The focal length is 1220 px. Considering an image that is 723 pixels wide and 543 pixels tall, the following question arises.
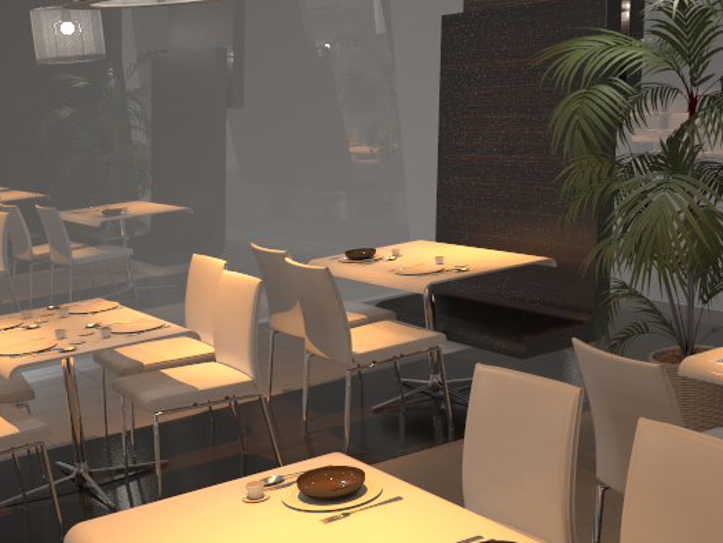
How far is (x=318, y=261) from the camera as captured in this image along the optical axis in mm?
6512

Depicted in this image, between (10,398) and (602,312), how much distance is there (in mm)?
2701

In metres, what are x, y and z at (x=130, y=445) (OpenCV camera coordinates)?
(-1.13, 0.85, 5.99)

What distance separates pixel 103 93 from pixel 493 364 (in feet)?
9.76

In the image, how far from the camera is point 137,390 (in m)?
5.16

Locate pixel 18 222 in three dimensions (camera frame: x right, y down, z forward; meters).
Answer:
(-2.09, -0.30, 7.46)

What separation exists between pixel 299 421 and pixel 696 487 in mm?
3653

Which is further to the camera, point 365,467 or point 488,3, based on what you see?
point 488,3

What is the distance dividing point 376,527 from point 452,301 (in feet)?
13.5

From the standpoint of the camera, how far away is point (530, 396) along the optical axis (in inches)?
129

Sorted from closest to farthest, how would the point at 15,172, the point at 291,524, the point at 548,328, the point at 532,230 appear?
the point at 291,524
the point at 548,328
the point at 532,230
the point at 15,172

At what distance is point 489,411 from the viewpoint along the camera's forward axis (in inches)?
133

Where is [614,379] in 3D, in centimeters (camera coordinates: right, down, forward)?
(72, 31, 346)

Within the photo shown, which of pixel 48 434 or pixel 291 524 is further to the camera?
pixel 48 434

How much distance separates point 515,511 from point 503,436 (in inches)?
8.1

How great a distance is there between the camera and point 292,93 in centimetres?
832

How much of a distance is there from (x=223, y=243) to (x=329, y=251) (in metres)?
0.82

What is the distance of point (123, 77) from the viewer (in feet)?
25.3

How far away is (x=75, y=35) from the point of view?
752 cm

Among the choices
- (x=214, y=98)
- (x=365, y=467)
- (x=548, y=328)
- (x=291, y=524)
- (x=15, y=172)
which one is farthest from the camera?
(x=214, y=98)

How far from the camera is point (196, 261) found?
20.0 ft

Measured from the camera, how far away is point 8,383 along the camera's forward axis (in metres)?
5.49

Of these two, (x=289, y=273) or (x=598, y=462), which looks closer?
(x=598, y=462)
